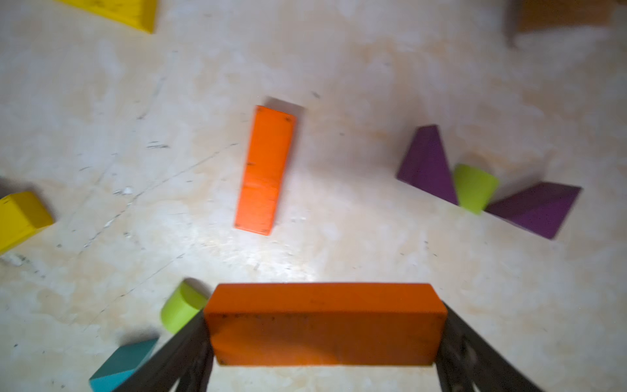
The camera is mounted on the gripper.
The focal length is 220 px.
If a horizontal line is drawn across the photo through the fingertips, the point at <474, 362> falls below it.
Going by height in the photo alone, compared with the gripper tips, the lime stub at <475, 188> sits higher.
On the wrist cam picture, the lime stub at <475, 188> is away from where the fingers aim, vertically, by 1.4 cm up.
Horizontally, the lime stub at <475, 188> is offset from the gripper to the right.
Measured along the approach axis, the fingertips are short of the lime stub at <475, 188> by 9.6 cm.
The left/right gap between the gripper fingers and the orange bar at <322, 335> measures 0.3 cm to the right.
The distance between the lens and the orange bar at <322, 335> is 8.4 cm.
